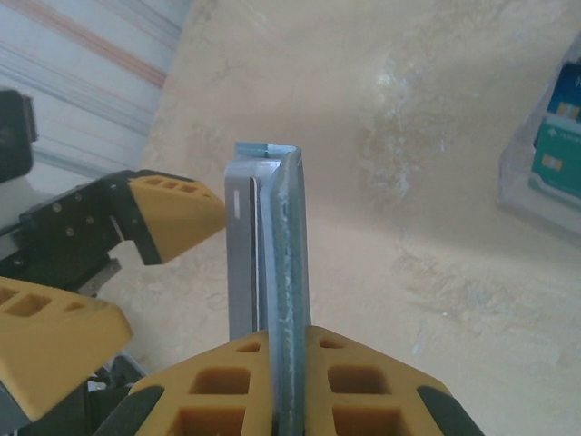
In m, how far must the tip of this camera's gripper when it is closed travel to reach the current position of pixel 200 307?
0.38

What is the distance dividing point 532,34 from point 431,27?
8.6 centimetres

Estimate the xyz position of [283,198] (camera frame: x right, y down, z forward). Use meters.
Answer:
(-0.001, -0.003, 0.064)

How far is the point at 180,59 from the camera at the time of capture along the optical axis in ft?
2.20

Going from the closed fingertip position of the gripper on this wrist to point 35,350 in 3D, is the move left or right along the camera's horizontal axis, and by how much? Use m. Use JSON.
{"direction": "left", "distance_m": 0.080}

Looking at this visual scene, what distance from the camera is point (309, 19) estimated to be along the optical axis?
44.5 cm

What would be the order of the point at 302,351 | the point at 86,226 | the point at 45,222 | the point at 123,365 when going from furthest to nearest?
the point at 123,365 > the point at 86,226 > the point at 45,222 > the point at 302,351

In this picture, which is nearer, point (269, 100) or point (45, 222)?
point (45, 222)

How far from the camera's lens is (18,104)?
166 mm

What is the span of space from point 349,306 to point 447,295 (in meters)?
0.08

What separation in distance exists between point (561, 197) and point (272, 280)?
0.777 feet

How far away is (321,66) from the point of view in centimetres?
40.9

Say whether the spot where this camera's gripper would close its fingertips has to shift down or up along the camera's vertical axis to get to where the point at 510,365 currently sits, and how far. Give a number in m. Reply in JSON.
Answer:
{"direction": "down", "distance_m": 0.062}

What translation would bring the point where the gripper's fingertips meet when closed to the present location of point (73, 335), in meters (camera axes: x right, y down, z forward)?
(-0.071, 0.005, 0.023)

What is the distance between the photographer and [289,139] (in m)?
0.42

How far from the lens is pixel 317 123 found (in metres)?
0.39

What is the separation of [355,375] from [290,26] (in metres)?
0.48

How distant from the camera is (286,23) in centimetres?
47.4

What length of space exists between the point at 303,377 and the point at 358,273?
257mm

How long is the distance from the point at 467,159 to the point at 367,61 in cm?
15.7

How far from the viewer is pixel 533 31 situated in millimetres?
266

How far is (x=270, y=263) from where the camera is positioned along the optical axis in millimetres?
65

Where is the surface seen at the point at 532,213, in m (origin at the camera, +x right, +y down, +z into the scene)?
(0.164, -0.001, 0.238)

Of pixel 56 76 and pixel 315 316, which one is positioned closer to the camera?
pixel 315 316

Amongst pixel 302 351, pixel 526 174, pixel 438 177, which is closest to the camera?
pixel 302 351

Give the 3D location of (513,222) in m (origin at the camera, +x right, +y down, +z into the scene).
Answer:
(0.155, 0.005, 0.245)
